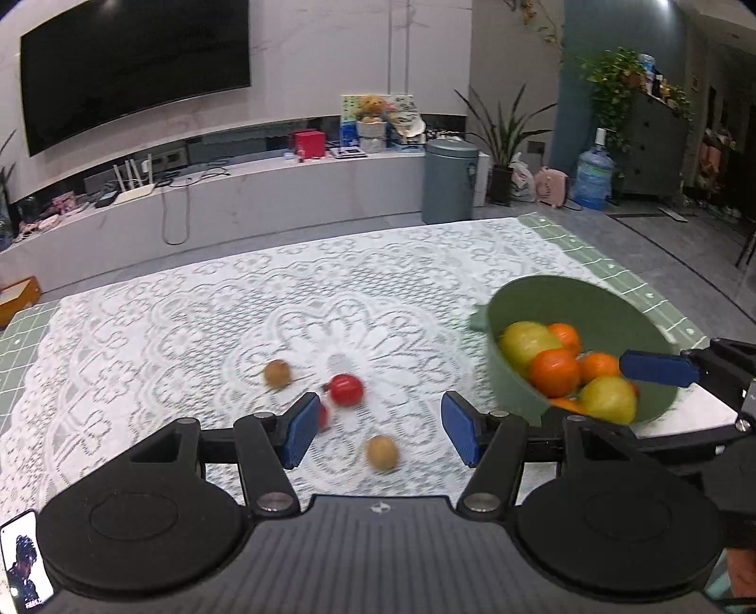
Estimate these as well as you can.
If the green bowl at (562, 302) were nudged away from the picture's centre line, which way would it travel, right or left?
right
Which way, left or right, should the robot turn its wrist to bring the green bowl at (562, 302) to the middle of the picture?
right
